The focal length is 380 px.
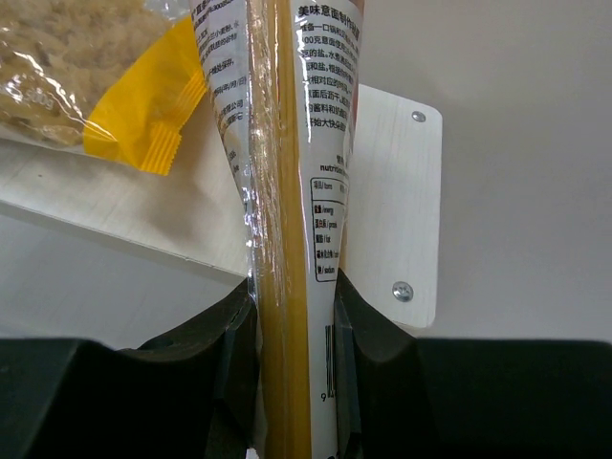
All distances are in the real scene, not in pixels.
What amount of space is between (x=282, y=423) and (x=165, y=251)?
123mm

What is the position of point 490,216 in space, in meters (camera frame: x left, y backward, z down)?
(-0.163, -0.348, -0.010)

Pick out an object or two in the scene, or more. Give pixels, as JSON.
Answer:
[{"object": "long red-and-clear spaghetti bag", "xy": [287, 143]}]

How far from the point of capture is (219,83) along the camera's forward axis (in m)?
0.114

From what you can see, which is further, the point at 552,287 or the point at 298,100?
the point at 552,287

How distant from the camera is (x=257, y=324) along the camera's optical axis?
0.103 meters

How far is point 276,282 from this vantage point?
0.333 feet

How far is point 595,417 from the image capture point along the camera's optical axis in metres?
0.030

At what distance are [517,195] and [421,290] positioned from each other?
0.570 ft

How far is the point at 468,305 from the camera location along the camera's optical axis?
17.47 inches

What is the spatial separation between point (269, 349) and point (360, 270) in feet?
0.377

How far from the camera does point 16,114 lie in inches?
6.26

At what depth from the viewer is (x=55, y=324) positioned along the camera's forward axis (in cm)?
42.1

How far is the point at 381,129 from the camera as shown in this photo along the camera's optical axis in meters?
0.281

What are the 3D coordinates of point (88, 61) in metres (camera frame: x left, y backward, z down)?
(0.112, -0.183, -0.082)

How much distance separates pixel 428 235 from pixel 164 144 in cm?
15.7

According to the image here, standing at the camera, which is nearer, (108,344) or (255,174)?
(255,174)

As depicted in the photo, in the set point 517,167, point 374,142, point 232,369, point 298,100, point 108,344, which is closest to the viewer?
point 232,369
